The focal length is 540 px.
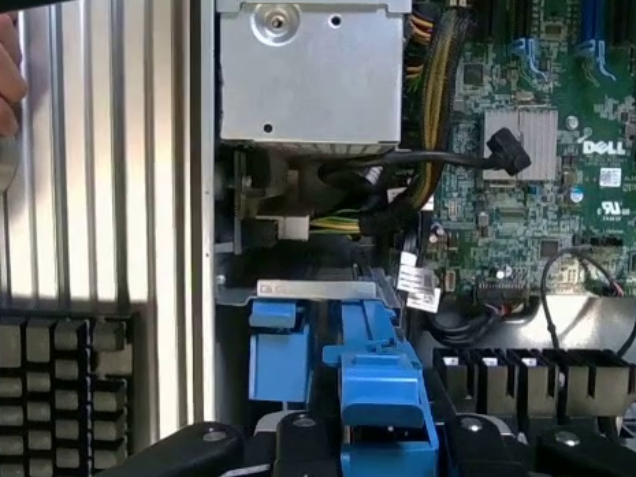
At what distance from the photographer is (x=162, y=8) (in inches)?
13.60

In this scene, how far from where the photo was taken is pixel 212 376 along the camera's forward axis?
193 mm

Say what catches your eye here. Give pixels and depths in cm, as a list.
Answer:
- power supply (309, 30): 18.2 cm
- table (104, 174): 36.1 cm
- black gridded block (22, 407): 34.2 cm
- disk (383, 397): 11.2 cm
- green motherboard (581, 105): 32.4 cm

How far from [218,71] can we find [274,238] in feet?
0.226

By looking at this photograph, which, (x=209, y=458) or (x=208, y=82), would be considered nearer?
(x=209, y=458)

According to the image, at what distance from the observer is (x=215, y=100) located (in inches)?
7.29

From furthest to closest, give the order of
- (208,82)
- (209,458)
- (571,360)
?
(571,360) > (208,82) > (209,458)

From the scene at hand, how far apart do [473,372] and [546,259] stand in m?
0.109

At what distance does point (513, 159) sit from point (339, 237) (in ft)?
0.322

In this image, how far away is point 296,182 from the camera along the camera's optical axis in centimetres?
33.0

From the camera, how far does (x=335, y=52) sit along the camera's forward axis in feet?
0.598

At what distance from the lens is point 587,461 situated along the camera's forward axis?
95 millimetres

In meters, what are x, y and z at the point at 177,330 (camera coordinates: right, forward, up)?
(-0.095, 0.365, -0.062)

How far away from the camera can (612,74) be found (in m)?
0.304

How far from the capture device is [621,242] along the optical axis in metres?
0.324

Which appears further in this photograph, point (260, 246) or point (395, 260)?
point (395, 260)

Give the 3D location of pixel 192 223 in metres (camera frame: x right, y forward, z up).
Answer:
(-0.083, 0.360, 0.010)

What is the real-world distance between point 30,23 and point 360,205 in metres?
0.245
